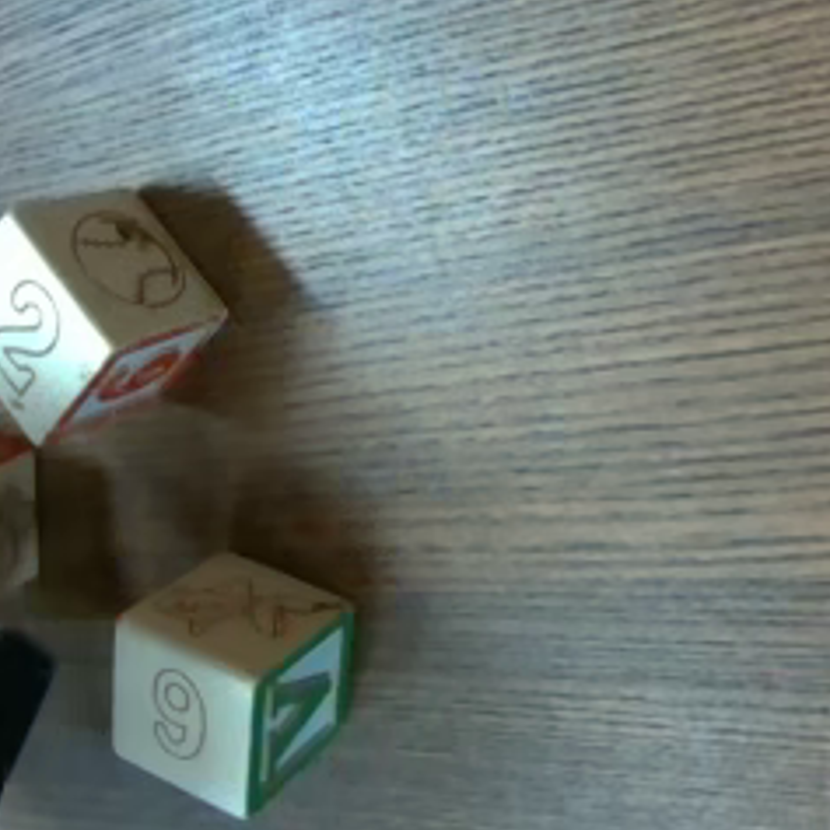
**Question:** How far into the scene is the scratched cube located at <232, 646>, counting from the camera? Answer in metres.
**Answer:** 0.191

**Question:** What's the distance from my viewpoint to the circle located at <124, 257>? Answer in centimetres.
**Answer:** 19.4

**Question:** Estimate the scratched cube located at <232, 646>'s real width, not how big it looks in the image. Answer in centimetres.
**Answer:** 4.4

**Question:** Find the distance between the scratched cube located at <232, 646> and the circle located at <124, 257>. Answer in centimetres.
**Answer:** 6.8

